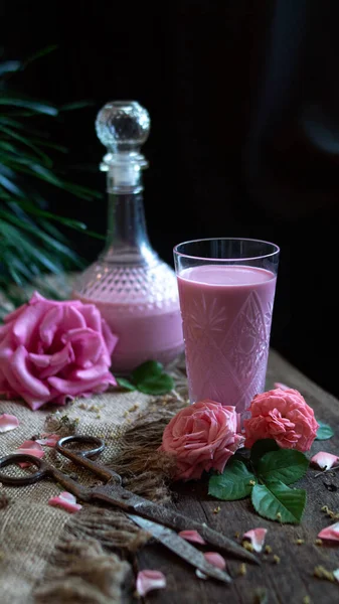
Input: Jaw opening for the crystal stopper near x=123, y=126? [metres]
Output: It measures about 0.051 m.
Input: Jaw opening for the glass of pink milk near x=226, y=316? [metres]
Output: It measures about 0.071 m.
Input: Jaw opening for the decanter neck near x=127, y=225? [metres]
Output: It measures about 0.036 m.
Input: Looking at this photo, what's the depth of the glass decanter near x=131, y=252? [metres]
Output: Estimated at 0.978 m.
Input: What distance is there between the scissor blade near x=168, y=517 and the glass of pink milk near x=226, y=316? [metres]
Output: Straight line: 0.175 m.
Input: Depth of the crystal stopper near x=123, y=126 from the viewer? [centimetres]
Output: 94.7 cm, roughly.
